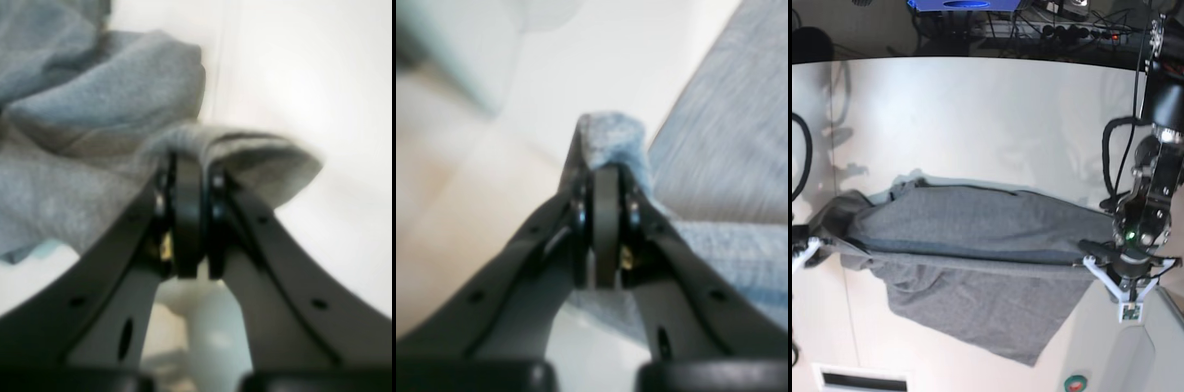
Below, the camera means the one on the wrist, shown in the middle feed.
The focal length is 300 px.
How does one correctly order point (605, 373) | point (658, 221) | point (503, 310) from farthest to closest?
point (605, 373)
point (658, 221)
point (503, 310)

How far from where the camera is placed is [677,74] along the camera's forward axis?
0.808 feet

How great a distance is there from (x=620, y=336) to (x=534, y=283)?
6.76 inches

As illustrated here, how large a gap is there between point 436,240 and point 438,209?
0.03 m

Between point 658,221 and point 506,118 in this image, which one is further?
point 506,118

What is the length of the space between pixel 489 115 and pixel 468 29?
72mm

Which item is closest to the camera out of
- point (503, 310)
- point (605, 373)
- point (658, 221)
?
point (503, 310)

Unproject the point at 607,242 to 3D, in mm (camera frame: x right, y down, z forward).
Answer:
(5, 15, 98)

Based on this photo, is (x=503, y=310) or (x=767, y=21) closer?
(x=503, y=310)

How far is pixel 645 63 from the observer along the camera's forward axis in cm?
25.6

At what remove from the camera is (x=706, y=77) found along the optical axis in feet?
0.79

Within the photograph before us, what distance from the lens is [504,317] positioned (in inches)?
2.41

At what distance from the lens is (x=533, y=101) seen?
0.28 metres

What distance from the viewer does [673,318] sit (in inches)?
2.76

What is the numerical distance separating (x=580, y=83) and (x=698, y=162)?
4.96 inches

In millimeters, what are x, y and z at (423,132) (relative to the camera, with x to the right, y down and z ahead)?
(-168, -64, 300)

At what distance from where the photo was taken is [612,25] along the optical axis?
27.4 centimetres

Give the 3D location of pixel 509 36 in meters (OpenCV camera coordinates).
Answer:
(-0.080, -0.153, 0.287)

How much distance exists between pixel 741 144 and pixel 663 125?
62 millimetres

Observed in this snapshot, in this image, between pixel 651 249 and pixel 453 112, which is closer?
pixel 651 249

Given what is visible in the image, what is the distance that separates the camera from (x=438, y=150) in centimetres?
29.0

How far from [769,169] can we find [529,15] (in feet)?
0.88

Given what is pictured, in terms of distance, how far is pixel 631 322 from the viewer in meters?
0.22
